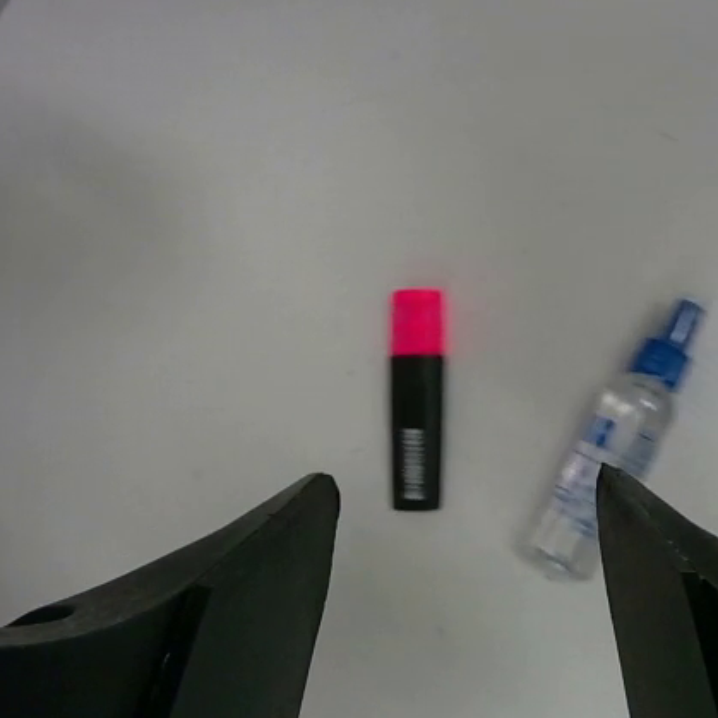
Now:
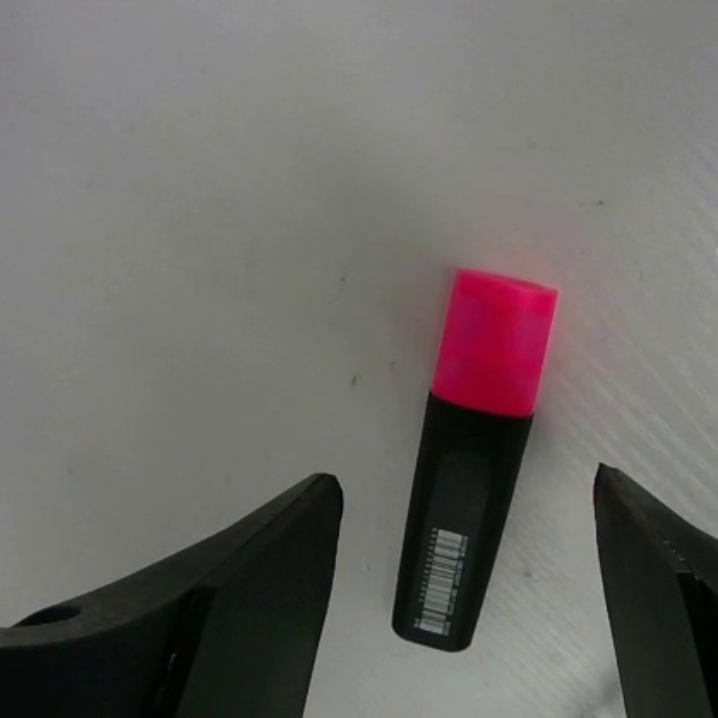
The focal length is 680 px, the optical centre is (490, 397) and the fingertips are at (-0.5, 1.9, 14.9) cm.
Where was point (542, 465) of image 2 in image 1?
[456, 373]
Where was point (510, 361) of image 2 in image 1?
[427, 329]
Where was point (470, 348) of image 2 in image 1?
[405, 327]
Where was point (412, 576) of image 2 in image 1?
[396, 466]
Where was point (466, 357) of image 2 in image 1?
[404, 330]
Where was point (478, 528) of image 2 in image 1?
[430, 423]
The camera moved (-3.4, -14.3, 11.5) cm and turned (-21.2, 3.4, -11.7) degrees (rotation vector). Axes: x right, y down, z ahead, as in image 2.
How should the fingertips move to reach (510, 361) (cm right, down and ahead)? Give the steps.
Match in image 1: (427, 329)
Lens distortion: small
With the camera's turn undone = (427, 329) rotated by (21.2, -3.4, 11.7) degrees = (421, 34)
Parallax in y = 34 − 361 = -327 px
Pixels from centre = 34 − 397 = -363 px
Depth = (focal length × move down − pixels from centre × move ahead) ÷ parallax = (680 × (-14.3) − (-363) × 11.5) ÷ (-327) = (-9724 − (-4174.5)) ÷ (-327) = -5549.5 ÷ (-327) = 17.0 cm
Right of the camera = (x − centre x) × depth ÷ focal length = (510 − 490) × 17.0 ÷ 680 = 0.5 cm
Down from the camera = (y − centre y) × depth ÷ focal length = (361 − 397) × 17.0 ÷ 680 = -0.9 cm
From the fingertips = (right, down, depth) − fingertips = (0.5, -0.9, 17.0) − (-0.5, 1.9, 14.9) = (1.0, -2.8, 2.1) cm
If I closed now, would that point be between the fingertips? no
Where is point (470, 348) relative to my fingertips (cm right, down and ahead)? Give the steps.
Match in image 1: (405, 327)
Lens distortion: small
With the camera's turn undone = (405, 327) rotated by (21.2, -3.4, 11.7) degrees = (397, 26)
Parallax in y = 26 − 348 = -322 px
Pixels from centre = 26 − 397 = -371 px
Depth = (focal length × move down − pixels from centre × move ahead) ÷ parallax = (680 × (-14.3) − (-371) × 11.5) ÷ (-322) = (-9724 − (-4266.5)) ÷ (-322) = -5457.5 ÷ (-322) = 16.9 cm
Right of the camera = (x − centre x) × depth ÷ focal length = (470 − 490) × 16.9 ÷ 680 = -0.5 cm
Down from the camera = (y − centre y) × depth ÷ focal length = (348 − 397) × 16.9 ÷ 680 = -1.2 cm
From the fingertips = (right, down, depth) − fingertips = (-0.5, -1.2, 16.9) − (-0.5, 1.9, 14.9) = (0.0, -3.1, 2.0) cm
If I closed now, would that point be between the fingertips? no
